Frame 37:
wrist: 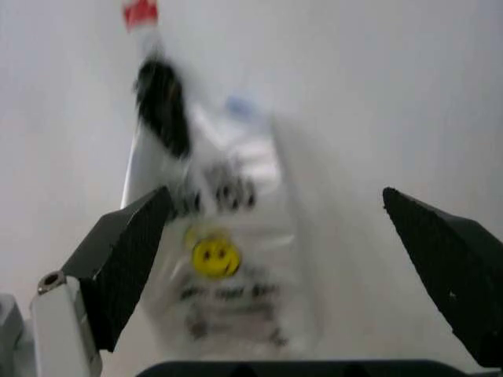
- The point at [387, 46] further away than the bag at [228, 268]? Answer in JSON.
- {"result": false}
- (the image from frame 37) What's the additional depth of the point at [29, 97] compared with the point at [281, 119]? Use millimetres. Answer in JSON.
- {"result_mm": 71}
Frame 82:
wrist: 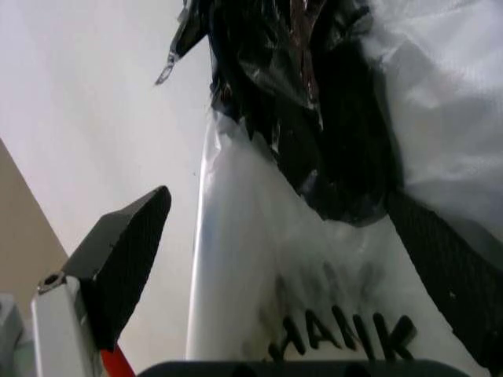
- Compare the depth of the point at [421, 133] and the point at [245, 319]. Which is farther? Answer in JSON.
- {"result": "point at [245, 319]"}
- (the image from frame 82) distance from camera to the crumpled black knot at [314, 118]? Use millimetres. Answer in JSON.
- {"result_mm": 108}
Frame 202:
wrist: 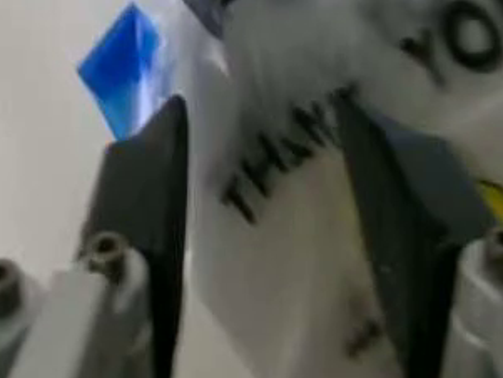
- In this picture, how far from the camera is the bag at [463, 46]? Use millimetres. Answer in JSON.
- {"result_mm": 258}
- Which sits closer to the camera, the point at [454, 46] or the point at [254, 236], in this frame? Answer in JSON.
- {"result": "point at [454, 46]"}
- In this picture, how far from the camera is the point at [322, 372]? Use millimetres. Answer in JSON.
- {"result_mm": 383}
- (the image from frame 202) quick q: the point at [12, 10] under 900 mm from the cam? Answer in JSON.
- {"result": true}
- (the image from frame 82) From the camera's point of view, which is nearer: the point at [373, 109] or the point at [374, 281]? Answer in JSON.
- {"result": "point at [373, 109]"}
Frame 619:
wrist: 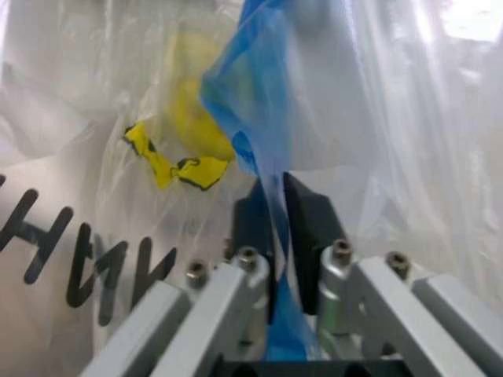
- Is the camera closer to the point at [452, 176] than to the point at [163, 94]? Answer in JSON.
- {"result": true}
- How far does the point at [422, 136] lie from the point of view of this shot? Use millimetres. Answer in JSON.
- {"result_mm": 197}
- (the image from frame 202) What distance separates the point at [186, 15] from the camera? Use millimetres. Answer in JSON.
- {"result_mm": 319}
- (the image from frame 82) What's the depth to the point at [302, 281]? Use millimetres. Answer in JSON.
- {"result_mm": 169}
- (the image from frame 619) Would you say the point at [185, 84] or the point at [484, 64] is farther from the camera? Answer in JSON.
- {"result": "point at [185, 84]"}
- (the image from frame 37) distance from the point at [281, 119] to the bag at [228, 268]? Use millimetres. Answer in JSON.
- {"result_mm": 210}
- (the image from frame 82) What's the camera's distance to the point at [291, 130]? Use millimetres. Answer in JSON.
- {"result_mm": 115}
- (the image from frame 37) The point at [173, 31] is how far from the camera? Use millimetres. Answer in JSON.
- {"result_mm": 397}
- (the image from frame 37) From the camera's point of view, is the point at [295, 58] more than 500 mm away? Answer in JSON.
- {"result": false}
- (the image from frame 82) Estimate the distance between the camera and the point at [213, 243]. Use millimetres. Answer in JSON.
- {"result_mm": 150}
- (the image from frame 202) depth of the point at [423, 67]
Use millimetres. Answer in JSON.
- {"result_mm": 274}
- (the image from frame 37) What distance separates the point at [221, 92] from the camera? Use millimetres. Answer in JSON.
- {"result_mm": 410}
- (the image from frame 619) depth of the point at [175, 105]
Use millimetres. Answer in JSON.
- {"result_mm": 238}
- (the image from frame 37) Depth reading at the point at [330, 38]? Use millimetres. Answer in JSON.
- {"result_mm": 362}
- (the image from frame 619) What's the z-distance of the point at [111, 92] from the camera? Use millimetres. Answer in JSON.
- {"result_mm": 240}
